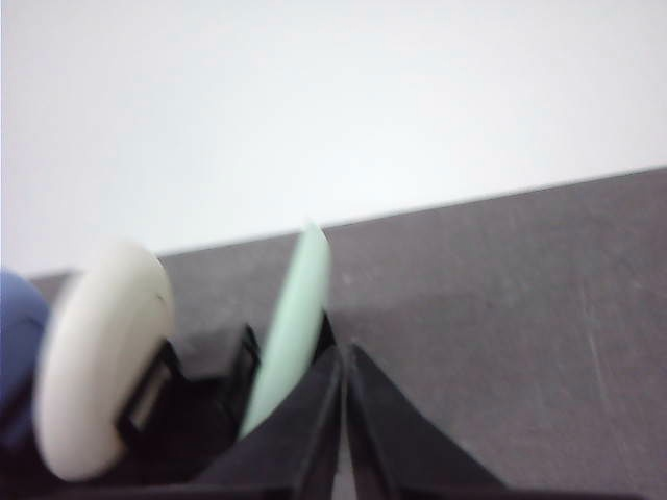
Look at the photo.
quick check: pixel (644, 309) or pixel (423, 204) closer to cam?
Pixel (644, 309)
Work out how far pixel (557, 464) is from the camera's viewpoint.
34.0 cm
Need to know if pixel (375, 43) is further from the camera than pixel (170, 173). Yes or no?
No
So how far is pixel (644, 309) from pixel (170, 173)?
69.8 cm
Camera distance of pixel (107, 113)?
76.1 cm
